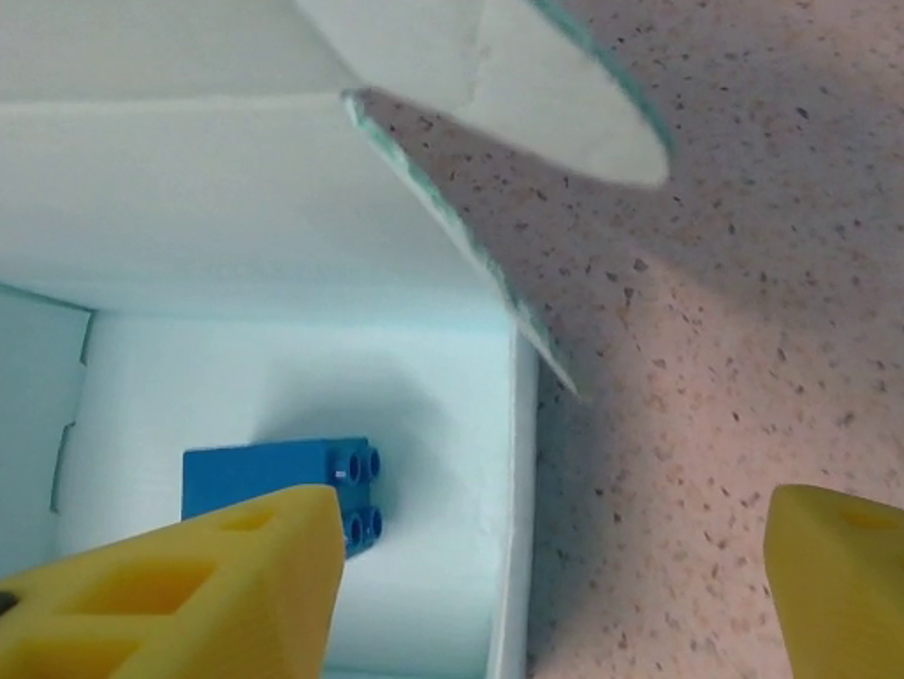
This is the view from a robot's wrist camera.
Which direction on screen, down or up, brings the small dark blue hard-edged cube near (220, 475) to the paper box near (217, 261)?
Up

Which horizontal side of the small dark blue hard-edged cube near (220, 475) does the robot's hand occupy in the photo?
Right

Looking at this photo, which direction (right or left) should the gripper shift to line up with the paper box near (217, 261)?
Left

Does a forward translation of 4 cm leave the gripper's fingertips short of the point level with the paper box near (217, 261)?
Yes

